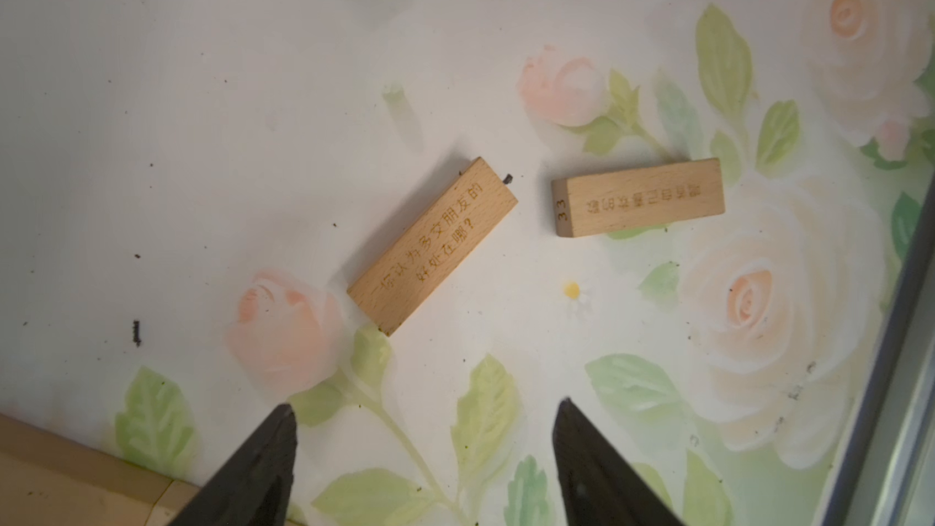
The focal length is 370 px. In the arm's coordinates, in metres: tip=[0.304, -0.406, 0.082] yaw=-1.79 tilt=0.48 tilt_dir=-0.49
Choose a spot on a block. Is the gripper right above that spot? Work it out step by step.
Block: at (652, 195)
Going straight down, the gripper lands at: (408, 336)
Gap right in the picture ~ 0.107 m
Gap up in the picture ~ 0.058 m
Picture right, in the arm's axes = (cos(yaw), sin(yaw)) = (cos(-1.79), sin(-1.79)) = (-0.217, -0.976)
Picture up, in the arm's axes = (-sin(yaw), cos(yaw)) = (0.976, -0.217)
Move = gap right * picture right + gap up * picture up = 0.107 * (-0.217, -0.976) + 0.058 * (0.976, -0.217) = (0.033, -0.117) m
Target = tip + move = (0.304, -0.406) + (0.033, -0.117) = (0.337, -0.523) m
Length of the move = sqrt(0.033**2 + (-0.117)**2) = 0.122 m
Lined up (within 0.02 m)? 0.122 >= 0.02, so no
